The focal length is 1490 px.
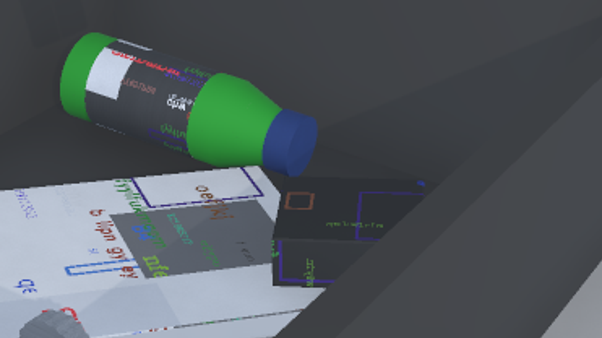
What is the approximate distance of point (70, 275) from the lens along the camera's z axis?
0.608m

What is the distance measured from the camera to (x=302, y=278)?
61.2 cm

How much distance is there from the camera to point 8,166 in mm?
712

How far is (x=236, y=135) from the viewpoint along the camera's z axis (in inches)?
27.46

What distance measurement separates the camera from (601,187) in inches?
25.42

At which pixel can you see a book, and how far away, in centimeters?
(103, 260), 62.1 centimeters

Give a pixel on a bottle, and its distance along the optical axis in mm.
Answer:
[182, 106], 704 mm

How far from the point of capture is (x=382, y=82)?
0.738 metres

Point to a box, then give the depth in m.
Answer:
(335, 225), 0.616 m
